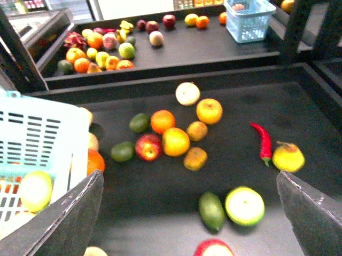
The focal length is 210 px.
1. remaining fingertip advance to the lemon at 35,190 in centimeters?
The lemon at 35,190 is 22.7 cm ahead.
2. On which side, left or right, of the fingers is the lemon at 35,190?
The lemon at 35,190? left.
